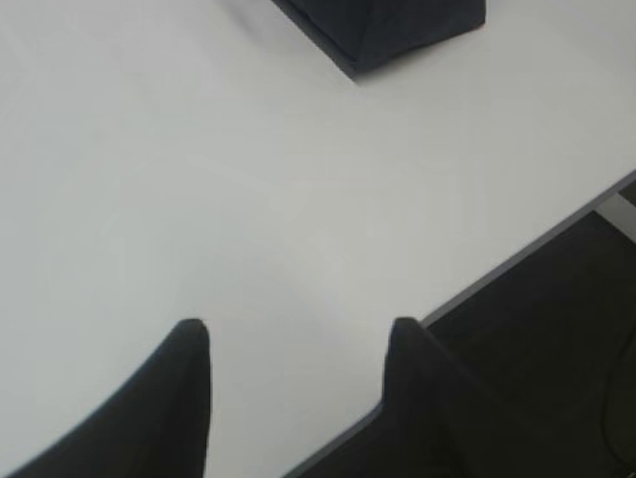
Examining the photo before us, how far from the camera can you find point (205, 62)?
478mm

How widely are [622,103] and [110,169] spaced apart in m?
0.34

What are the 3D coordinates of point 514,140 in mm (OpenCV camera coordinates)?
(124, -63, 408)

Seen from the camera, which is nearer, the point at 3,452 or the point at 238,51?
the point at 3,452

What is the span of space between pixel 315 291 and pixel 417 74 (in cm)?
18.3

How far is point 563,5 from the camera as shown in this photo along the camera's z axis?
46.9 cm

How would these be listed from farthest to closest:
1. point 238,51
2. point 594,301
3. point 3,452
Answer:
point 594,301 > point 238,51 > point 3,452

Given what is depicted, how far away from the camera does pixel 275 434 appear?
326 millimetres

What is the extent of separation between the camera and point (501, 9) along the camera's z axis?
47.2cm

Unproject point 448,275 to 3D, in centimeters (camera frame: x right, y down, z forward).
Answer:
(7.3, 2.0, 36.2)

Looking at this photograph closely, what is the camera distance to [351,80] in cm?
45.1

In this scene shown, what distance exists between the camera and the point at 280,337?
352mm

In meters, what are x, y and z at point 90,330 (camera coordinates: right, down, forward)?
(-0.131, 0.052, 0.365)

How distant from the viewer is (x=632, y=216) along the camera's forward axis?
111.0 centimetres

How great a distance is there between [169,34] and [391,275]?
0.28 meters

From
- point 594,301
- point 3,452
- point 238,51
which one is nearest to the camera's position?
point 3,452

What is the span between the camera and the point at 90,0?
0.53m

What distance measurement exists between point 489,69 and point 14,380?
1.180 ft

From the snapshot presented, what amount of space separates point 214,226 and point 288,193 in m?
0.05

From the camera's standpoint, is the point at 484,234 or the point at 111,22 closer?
the point at 484,234

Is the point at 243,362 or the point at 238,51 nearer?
the point at 243,362

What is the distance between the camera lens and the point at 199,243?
1.277ft

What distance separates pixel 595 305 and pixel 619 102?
0.70m
